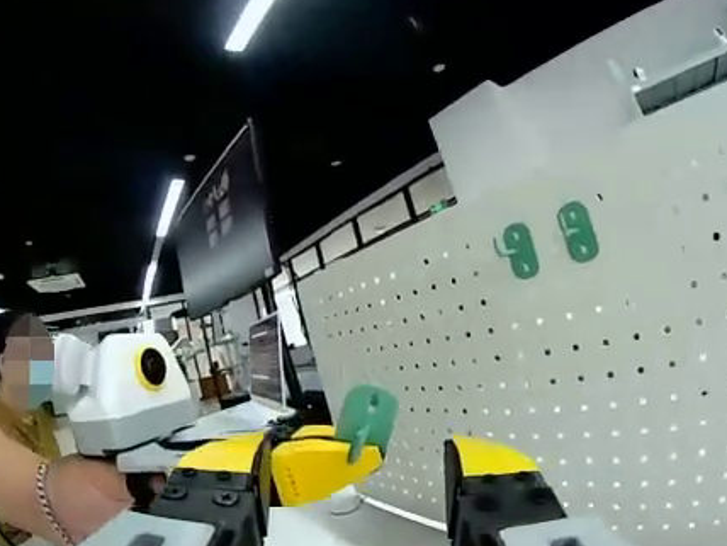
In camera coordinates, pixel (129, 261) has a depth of 4.257 meters.
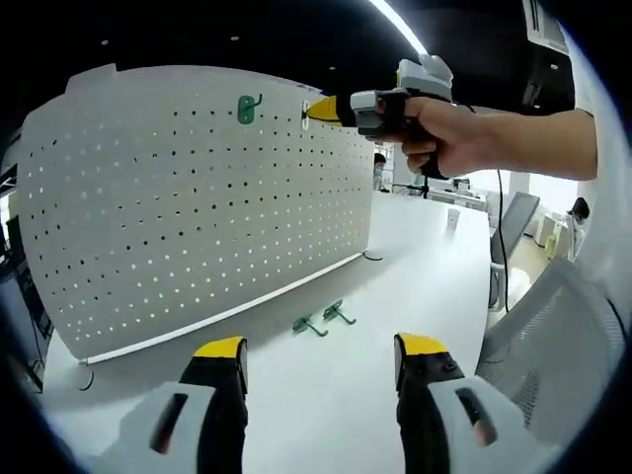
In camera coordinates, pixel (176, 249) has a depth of 0.228 meters.
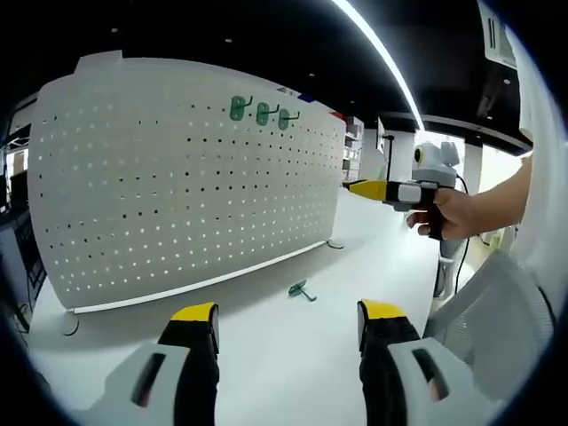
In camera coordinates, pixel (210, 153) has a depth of 0.263 meters.
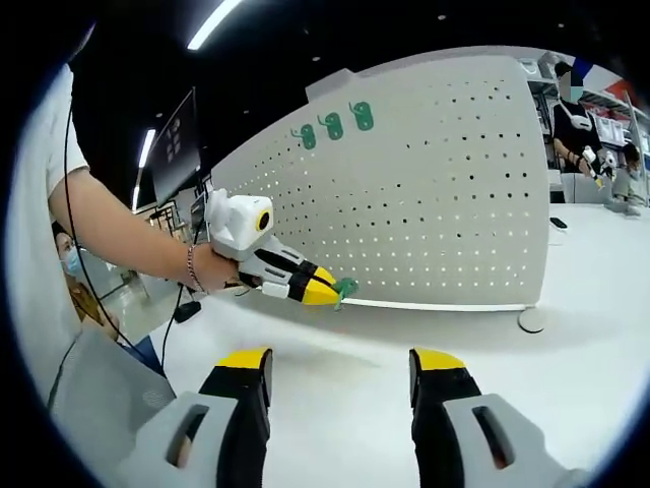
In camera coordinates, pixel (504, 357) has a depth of 0.182 meters.
